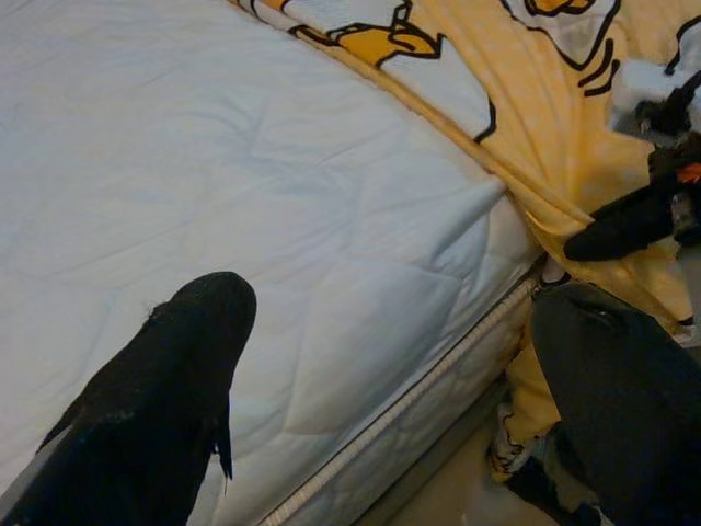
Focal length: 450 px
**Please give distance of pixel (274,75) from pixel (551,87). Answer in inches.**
~9.6 inches

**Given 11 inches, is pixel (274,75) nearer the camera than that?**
No

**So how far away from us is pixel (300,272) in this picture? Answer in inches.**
~11.7 inches

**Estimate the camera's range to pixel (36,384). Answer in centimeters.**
~26.5 centimeters

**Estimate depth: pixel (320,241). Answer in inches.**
~12.1 inches

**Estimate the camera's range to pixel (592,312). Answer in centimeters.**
~8.1 centimeters

